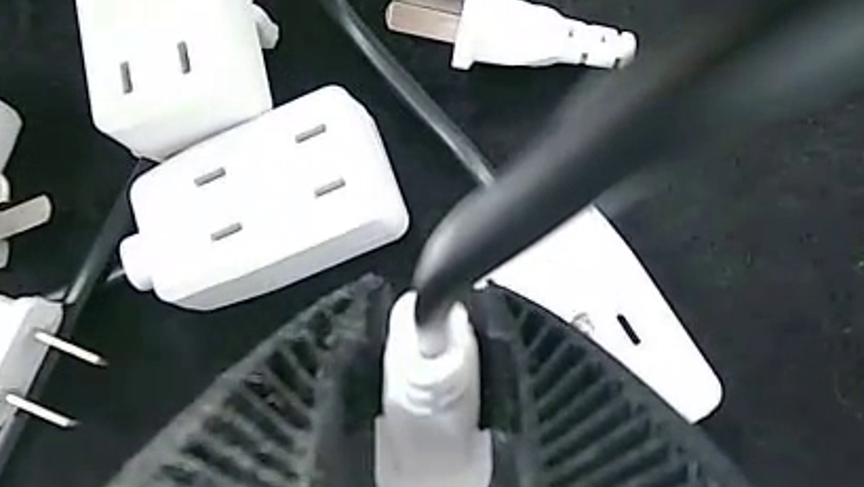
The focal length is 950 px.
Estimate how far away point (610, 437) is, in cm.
10.1
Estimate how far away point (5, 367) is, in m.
0.178
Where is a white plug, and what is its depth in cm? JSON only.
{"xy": [424, 441], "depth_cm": 12.3}
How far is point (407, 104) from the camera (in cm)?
20.7
